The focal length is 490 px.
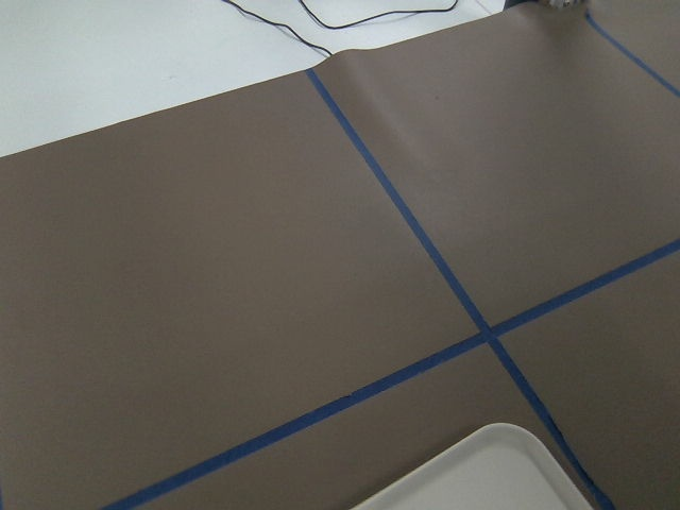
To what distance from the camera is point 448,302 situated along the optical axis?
445 mm

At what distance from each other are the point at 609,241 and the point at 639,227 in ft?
0.126

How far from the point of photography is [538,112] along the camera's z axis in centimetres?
57.7

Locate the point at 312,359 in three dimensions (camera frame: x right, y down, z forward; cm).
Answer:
(-2.3, 8.6, 41.5)

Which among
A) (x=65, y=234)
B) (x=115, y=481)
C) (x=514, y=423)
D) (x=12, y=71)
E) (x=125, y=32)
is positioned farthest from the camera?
(x=125, y=32)

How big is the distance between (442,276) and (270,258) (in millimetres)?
162

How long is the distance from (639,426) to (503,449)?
113 millimetres

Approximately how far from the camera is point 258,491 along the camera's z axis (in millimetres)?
360

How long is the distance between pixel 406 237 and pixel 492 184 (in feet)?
0.384

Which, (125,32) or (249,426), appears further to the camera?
(125,32)

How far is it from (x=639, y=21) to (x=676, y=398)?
1.766ft

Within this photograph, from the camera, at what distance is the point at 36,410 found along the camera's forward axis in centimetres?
38.9

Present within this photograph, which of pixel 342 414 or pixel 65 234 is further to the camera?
pixel 65 234

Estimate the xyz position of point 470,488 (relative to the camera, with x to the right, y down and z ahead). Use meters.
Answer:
(0.095, 0.168, 0.360)

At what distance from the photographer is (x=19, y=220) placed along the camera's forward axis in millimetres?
489

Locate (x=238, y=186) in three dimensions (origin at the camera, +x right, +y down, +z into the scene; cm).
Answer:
(-10.6, -7.4, 51.4)

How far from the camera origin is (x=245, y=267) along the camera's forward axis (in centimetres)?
46.3

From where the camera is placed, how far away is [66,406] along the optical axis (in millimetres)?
392

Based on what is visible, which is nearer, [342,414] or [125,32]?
[342,414]

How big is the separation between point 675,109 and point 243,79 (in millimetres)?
583

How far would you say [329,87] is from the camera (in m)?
0.596

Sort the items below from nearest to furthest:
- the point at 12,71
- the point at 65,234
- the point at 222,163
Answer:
the point at 65,234
the point at 222,163
the point at 12,71

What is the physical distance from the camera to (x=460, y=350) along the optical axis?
421 millimetres
